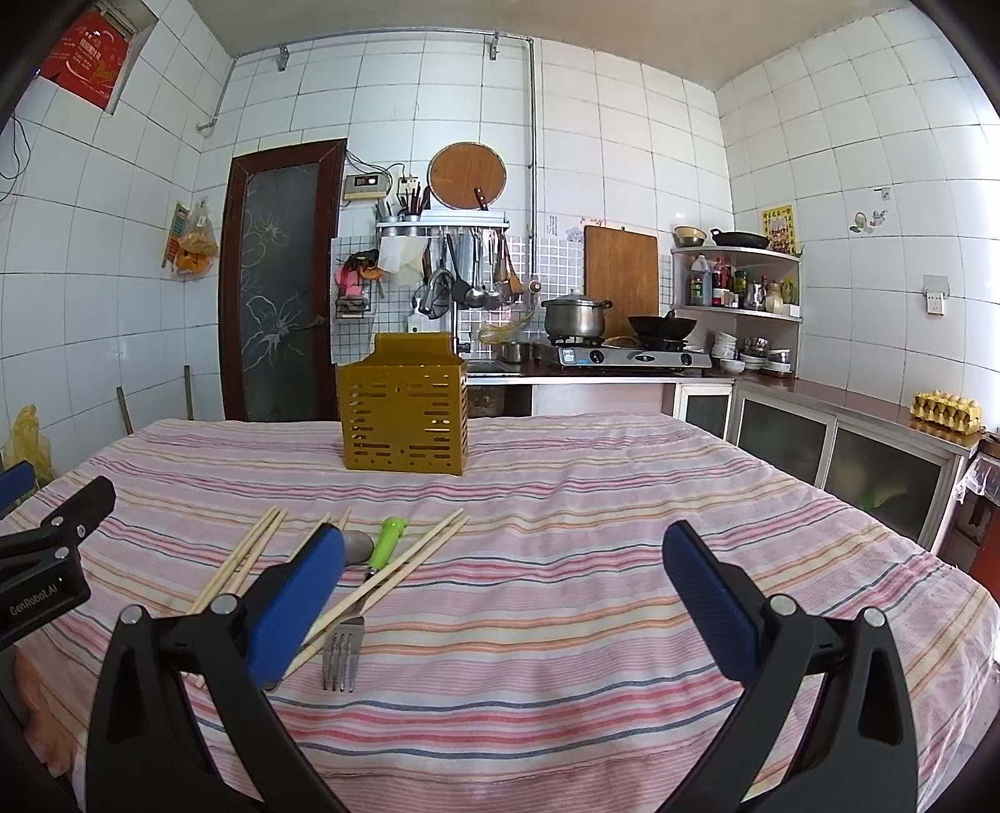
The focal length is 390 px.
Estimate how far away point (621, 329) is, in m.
1.87
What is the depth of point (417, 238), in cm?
152.8
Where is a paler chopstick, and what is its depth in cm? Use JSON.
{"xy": [262, 523], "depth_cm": 30.2}
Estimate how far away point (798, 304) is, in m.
1.51
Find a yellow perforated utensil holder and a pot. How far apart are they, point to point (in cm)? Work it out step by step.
Yellow perforated utensil holder: pixel (404, 404), depth ≈ 44.0 cm
Pot: pixel (574, 317), depth ≈ 142.6 cm
Difference across the image ≈ 52.5 cm
Depth difference = 142.6 − 44.0 = 98.6 cm
Straight-line distance = √(difference across the image² + depth difference²) = √(52.5² + 98.6²) = 111.7 cm
